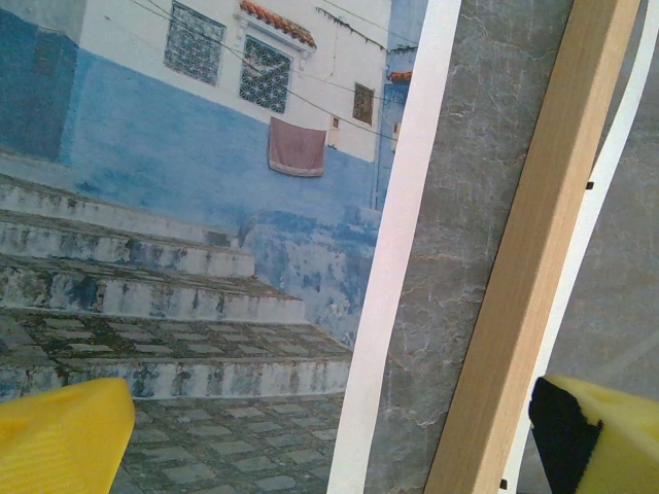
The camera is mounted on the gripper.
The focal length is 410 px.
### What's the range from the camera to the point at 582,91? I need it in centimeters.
19.5 cm

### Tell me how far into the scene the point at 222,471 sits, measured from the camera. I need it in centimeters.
14.1 cm

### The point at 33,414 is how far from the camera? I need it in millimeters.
73 mm

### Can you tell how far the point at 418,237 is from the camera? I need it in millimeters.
182 mm

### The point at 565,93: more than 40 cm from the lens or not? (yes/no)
no

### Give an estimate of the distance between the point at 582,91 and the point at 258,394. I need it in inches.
8.0 in

